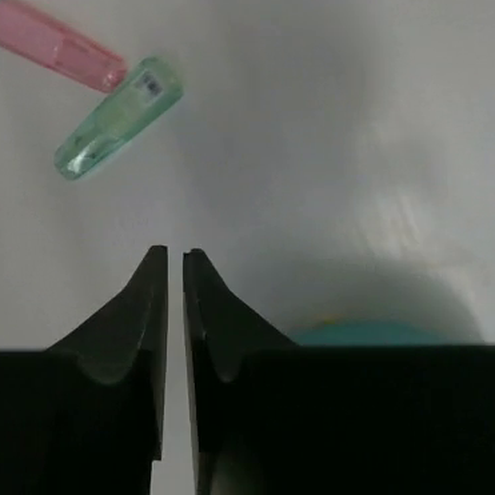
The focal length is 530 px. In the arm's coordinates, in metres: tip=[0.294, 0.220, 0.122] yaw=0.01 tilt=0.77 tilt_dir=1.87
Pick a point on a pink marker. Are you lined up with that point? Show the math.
Pink marker: pixel (22, 28)
Where the gripper would land if lowered vertically: (246, 190)
Error right in the picture ≈ -0.125 m
Error up in the picture ≈ 0.088 m
Picture right, in the arm's axes = (cos(yaw), sin(yaw)) = (cos(0.01), sin(0.01)) = (1.000, 0.010)
Picture up, in the arm's axes = (-sin(yaw), cos(yaw)) = (-0.010, 1.000)
Move = error right × picture right + error up × picture up = -0.125 × (1.000, 0.010) + 0.088 × (-0.010, 1.000) = (-0.126, 0.087) m
Goal = tip + move = (0.294, 0.220) + (-0.126, 0.087) = (0.168, 0.307) m
Distance to move = √((-0.126)² + 0.087²) = 0.153 m
Lined up (within 0.02 m)? 0.153 ≥ 0.02, so no
